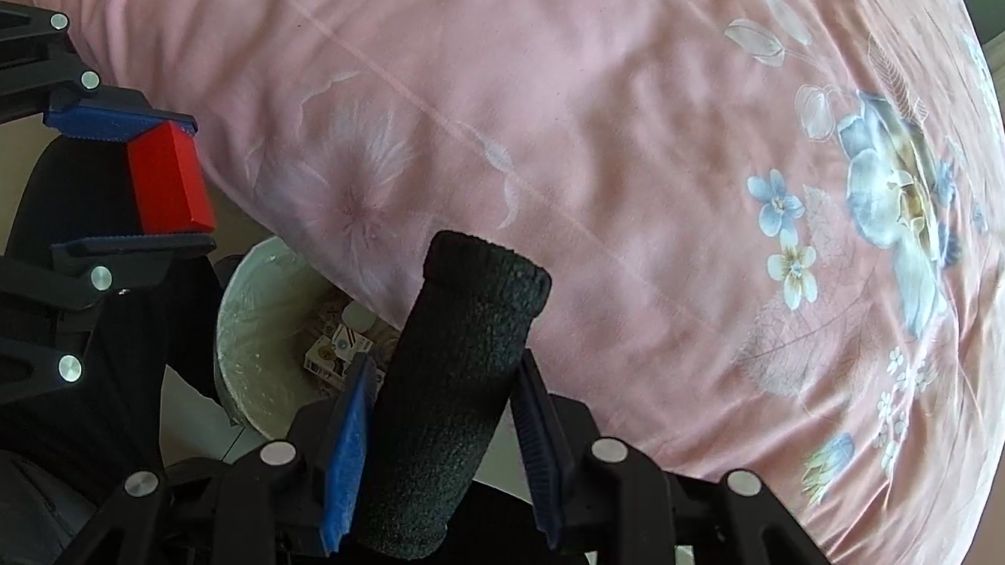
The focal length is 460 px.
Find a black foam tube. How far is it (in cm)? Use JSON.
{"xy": [454, 402], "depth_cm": 10.3}
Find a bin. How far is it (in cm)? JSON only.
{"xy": [244, 320], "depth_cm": 47.5}
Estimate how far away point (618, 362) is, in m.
0.21
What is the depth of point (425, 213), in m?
0.22
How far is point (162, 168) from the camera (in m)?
0.13
